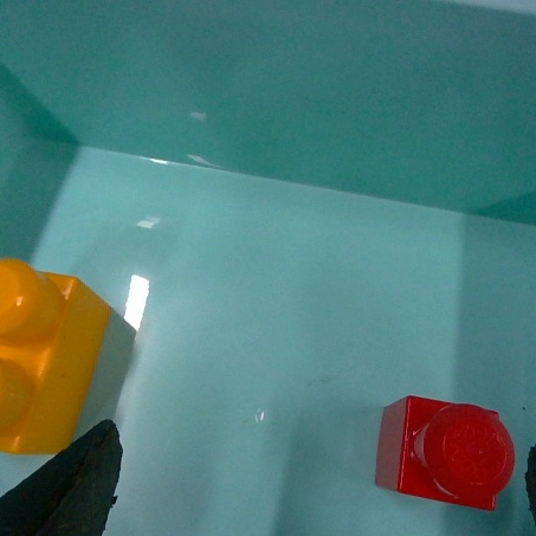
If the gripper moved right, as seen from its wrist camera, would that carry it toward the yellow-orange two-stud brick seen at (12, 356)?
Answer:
no
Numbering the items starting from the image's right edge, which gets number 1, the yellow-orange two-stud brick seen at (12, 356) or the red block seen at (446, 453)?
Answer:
the red block
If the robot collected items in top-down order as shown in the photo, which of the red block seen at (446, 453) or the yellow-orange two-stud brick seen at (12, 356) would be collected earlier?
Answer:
the yellow-orange two-stud brick
